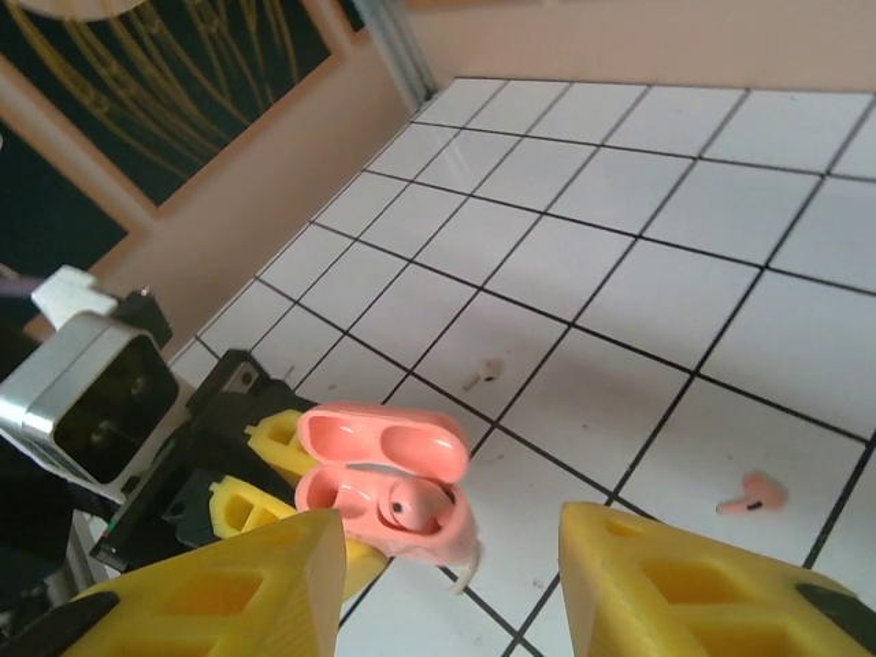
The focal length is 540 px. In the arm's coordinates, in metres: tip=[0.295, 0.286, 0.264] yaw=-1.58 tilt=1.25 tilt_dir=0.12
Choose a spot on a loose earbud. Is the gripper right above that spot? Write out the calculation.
Loose earbud: at (752, 497)
Going straight down, the gripper lands: below the image
Gap right in the image ≈ 0.085 m
Gap up in the image ≈ 0.100 m
Image right, in the arm's axes = (cos(yaw), sin(yaw)) = (cos(-1.58), sin(-1.58)) = (-0.009, -1.000)
Image up, in the arm's axes = (-sin(yaw), cos(yaw)) = (1.000, -0.009)
Move = gap right * image right + gap up * image up = 0.085 * (-0.009, -1.000) + 0.100 * (1.000, -0.009) = (0.099, -0.086) m
Target = tip + move = (0.295, 0.286) + (0.099, -0.086) = (0.394, 0.200) m
Distance to move = sqrt(0.099^2 + (-0.086)^2) = 0.131 m
Lined up (within 0.02 m)? 0.131 >= 0.02, so no
